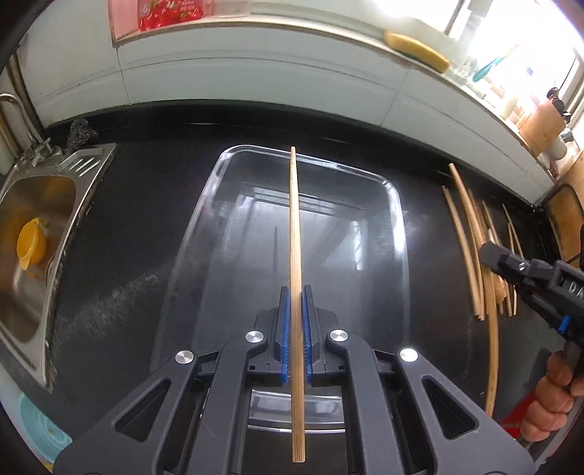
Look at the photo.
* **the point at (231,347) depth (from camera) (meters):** 0.073
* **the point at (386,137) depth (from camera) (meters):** 0.303
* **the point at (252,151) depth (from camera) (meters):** 0.225
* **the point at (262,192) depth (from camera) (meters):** 0.242
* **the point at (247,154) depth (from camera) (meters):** 0.226
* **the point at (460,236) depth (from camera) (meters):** 0.272
